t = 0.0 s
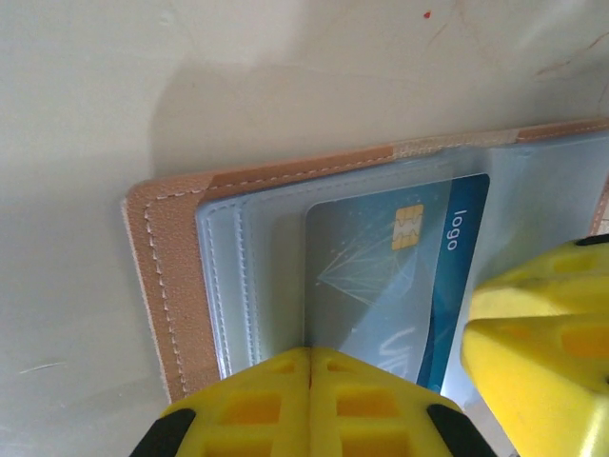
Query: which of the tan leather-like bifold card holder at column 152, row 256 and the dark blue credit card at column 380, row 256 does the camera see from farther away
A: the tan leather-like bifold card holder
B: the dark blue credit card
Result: B
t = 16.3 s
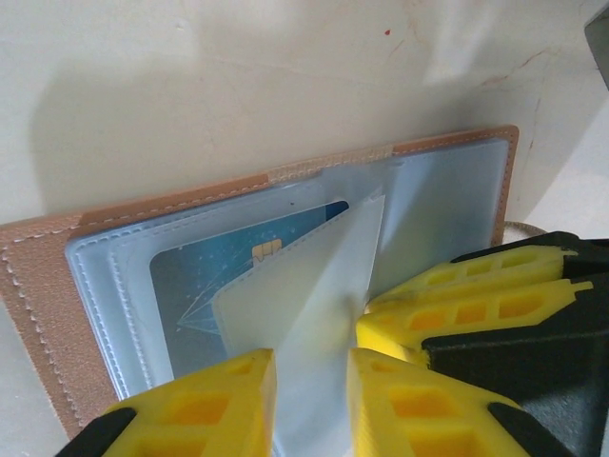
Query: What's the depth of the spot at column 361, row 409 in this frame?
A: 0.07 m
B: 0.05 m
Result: A
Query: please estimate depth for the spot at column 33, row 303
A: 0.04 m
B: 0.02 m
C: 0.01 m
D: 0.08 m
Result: D
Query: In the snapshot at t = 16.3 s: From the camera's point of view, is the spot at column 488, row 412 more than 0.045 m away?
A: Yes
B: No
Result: A
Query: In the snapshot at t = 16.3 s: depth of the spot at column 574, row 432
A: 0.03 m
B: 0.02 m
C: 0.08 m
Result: C
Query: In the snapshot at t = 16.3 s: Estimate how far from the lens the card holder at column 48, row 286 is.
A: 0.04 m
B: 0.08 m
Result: B
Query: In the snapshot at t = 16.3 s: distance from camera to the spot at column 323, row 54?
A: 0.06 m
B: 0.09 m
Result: B
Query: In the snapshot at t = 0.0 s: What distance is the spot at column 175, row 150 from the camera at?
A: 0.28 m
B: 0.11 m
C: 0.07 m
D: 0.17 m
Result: C
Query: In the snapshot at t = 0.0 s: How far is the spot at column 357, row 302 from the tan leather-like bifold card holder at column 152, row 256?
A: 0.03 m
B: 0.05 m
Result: B
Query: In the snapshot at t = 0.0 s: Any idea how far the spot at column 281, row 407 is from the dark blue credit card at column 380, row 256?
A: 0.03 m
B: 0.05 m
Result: B
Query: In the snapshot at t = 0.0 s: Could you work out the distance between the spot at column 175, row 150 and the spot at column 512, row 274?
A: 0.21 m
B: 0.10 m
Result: B
